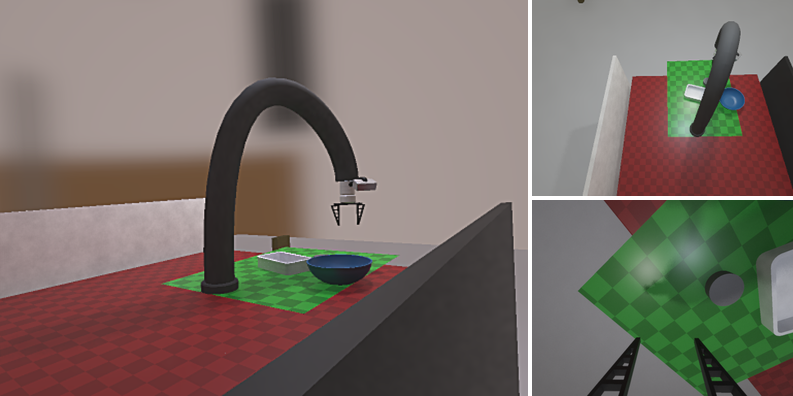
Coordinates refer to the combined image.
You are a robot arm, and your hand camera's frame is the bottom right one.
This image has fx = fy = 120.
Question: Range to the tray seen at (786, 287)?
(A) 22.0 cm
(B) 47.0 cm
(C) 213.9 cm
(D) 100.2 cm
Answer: A

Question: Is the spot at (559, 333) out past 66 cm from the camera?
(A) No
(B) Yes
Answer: B

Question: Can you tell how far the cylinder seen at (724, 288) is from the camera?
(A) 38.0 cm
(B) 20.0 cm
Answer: B

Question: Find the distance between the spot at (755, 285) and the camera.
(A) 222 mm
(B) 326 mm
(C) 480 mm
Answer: A

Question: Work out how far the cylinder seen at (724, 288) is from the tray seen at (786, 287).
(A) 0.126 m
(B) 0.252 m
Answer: A

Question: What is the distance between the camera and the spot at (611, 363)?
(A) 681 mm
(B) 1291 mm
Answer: B

